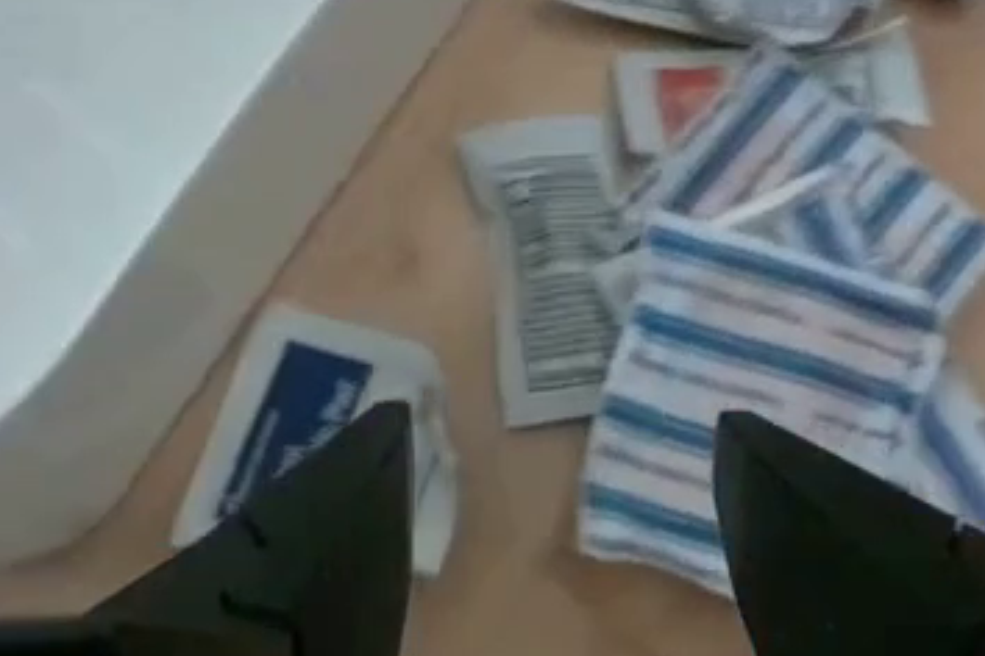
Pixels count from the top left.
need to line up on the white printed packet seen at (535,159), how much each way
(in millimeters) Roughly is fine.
left: 1 / up: 17
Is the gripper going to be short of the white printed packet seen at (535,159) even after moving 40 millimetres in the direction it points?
Yes
